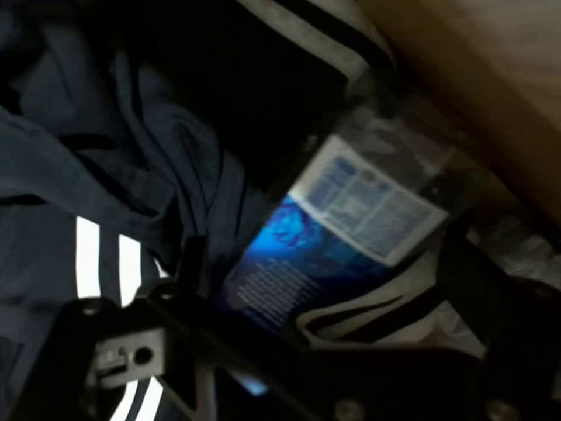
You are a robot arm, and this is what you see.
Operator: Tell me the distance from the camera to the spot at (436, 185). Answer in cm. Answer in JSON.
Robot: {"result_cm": 14.8}
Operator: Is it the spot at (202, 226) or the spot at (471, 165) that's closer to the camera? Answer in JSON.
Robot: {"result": "spot at (471, 165)"}
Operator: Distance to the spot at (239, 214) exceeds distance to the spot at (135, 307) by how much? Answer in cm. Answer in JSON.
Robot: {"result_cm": 12.0}
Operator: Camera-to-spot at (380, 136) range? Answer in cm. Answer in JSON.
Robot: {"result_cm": 14.6}
